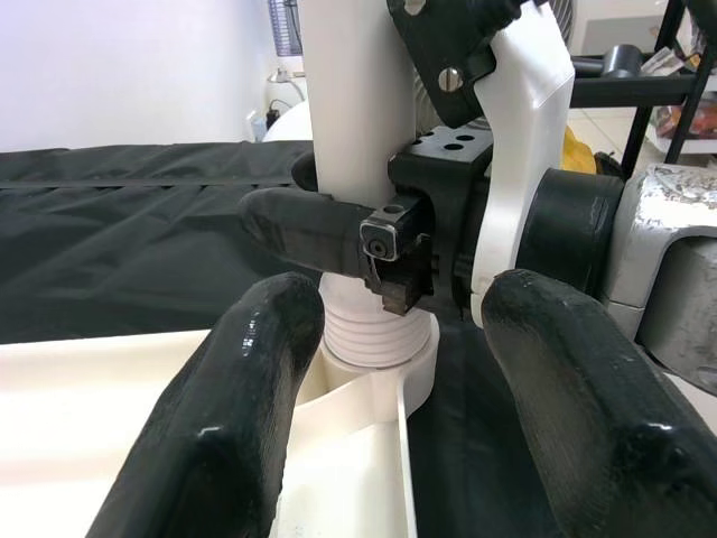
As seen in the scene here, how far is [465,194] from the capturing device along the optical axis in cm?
12.6

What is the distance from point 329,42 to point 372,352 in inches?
4.37

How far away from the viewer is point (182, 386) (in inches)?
2.50

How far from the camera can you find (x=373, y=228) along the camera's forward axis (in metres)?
0.123

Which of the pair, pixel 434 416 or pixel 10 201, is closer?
pixel 434 416

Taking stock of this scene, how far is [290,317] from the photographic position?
85 mm

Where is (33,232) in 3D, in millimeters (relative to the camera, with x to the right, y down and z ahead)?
(-251, -28, 344)

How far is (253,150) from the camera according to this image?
0.449 meters

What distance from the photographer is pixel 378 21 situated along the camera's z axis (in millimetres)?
121

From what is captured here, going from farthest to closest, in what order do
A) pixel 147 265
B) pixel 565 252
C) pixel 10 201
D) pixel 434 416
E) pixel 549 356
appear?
pixel 10 201 > pixel 147 265 > pixel 434 416 > pixel 565 252 > pixel 549 356

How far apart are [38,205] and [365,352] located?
35.2cm

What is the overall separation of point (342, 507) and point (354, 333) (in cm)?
6.2

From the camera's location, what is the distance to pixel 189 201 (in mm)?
369

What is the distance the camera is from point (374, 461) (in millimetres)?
170

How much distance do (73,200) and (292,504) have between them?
347mm

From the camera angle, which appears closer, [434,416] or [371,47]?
[371,47]

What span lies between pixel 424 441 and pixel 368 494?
0.110 feet

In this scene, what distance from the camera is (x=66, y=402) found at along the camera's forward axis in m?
0.206

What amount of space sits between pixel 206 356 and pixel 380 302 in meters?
0.106

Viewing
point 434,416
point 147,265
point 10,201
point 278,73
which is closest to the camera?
point 434,416

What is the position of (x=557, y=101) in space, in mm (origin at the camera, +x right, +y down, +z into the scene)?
(53, -46, 123)

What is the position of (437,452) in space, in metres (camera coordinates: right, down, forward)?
(0.029, 0.072, 0.178)

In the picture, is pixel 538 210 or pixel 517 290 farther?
pixel 538 210
